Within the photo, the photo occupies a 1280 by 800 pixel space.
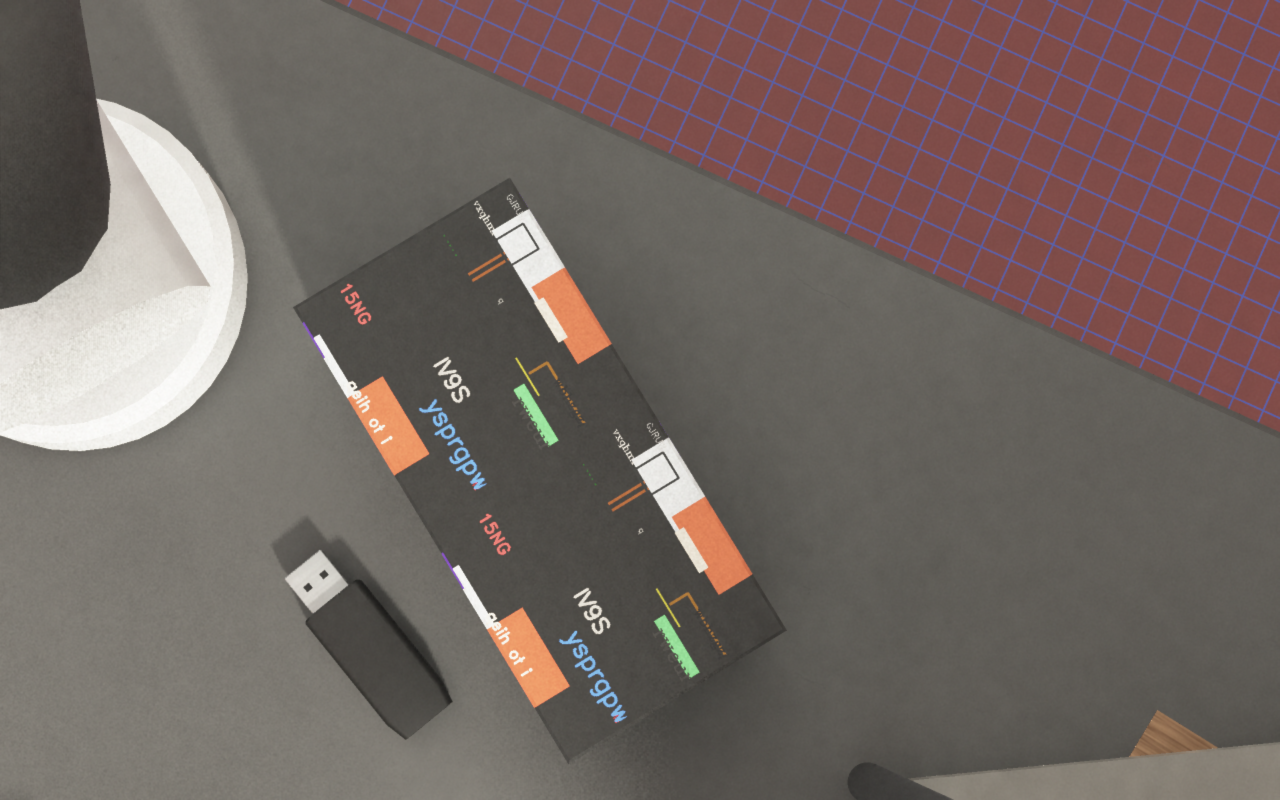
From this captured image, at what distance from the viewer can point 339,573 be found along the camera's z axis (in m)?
0.692

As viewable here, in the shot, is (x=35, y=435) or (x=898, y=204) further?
(x=898, y=204)

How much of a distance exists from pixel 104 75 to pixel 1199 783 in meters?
0.340

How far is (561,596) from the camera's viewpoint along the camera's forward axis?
61.9 cm

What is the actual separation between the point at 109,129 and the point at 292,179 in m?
0.104

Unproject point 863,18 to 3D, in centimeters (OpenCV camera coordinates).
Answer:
(13.0, -22.1, 155.4)

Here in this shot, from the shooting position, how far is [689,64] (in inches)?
61.03

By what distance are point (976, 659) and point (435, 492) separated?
0.534ft

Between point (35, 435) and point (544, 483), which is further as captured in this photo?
point (35, 435)

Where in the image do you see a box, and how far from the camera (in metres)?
[539, 470], 0.622 metres

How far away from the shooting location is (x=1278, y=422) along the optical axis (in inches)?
60.52

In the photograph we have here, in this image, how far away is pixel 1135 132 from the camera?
1.551 m

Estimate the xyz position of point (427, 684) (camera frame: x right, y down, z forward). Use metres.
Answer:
(-0.054, 0.073, 0.687)

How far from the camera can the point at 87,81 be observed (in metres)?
0.495

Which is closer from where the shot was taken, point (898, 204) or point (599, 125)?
point (599, 125)

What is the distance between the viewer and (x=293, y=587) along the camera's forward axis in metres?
0.691

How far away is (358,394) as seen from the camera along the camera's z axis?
623 mm

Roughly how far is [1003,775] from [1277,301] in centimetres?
91.2
